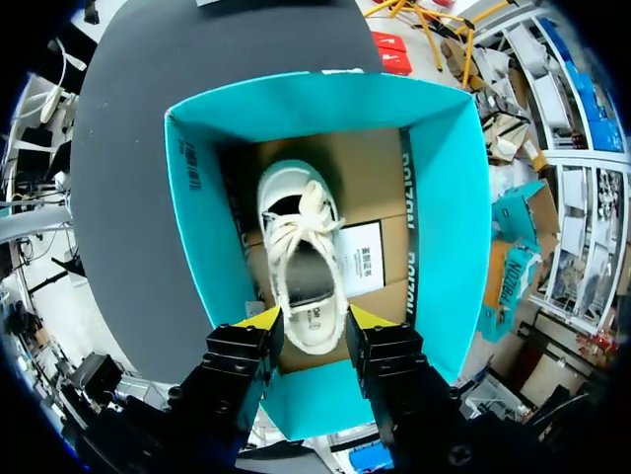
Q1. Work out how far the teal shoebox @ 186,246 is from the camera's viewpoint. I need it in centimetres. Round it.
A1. roughly 13 cm

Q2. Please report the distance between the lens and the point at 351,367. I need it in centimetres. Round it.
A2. roughly 32 cm

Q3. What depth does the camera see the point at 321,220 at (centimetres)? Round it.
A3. roughly 20 cm

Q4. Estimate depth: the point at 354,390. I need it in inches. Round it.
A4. roughly 10 in

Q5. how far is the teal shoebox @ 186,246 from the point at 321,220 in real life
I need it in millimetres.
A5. roughly 126 mm

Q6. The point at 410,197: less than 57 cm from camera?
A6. yes

